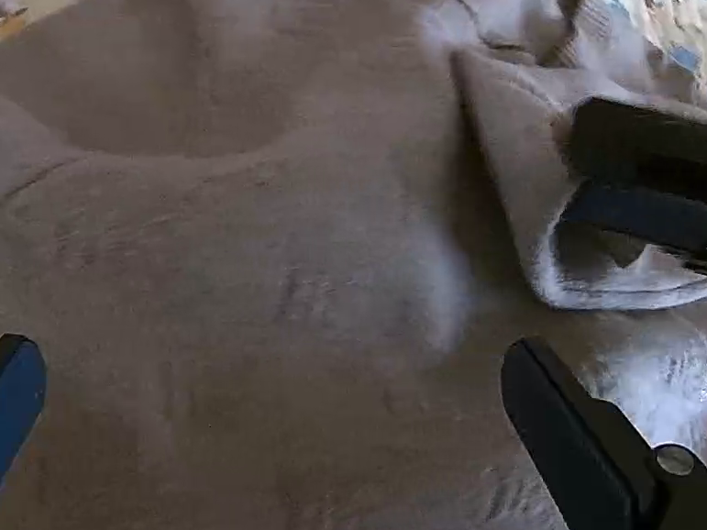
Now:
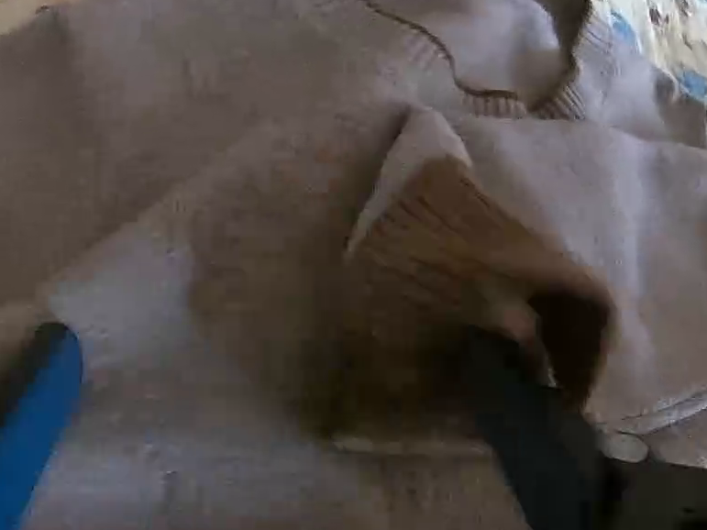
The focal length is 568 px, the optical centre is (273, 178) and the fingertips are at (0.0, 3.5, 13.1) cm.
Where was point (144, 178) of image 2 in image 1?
[249, 86]
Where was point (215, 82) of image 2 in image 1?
[298, 23]
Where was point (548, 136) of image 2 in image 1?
[554, 80]
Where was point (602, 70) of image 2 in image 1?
[599, 36]
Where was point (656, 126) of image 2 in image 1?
[647, 83]
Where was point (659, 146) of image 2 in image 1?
[649, 97]
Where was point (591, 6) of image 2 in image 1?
out of view
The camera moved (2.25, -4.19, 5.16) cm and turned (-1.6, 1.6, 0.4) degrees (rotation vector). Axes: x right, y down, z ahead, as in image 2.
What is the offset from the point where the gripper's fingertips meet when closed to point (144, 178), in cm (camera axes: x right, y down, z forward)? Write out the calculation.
Same point in image 1: (249, 86)
Lens distortion: small
Without the rotation = (249, 86) rotated by (1.6, -1.6, -0.4) degrees = (232, 70)
Disparity in y = 70 - 178 = -108 px
Pixels from centre = 70 - 178 = -108 px
Depth = (focal length × move down - pixels from centre × move ahead) / disparity = (568 × (-4.19) - (-108) × 5.16) / (-108) = (-2379.92 - (-557.28)) / (-108) = -1822.64 / (-108) = 16.9 cm
Right of the camera = (x - centre x) × depth / focal length = (144 - 273) × 16.9 / 568 = -3.8 cm
Down from the camera = (y - centre y) × depth / focal length = (178 - 178) × 16.9 / 568 = 0.0 cm
Offset = (right, down, depth) - fingertips = (-3.8, 0.0, 16.9) - (0.0, 3.5, 13.1) = (-3.8, -3.5, 3.8) cm
Between the fingers? no
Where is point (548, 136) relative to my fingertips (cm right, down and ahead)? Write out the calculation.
Same point in image 1: (554, 80)
Lens distortion: too large to triangulate
Estimated depth ≈ 20.7 cm
Right of the camera ≈ 11.0 cm
Down from the camera ≈ -1.7 cm
Offset = (right, down, depth) - fingertips = (11.0, -1.7, 20.7) - (0.0, 3.5, 13.1) = (11.0, -5.2, 7.6) cm
Between the fingers? no
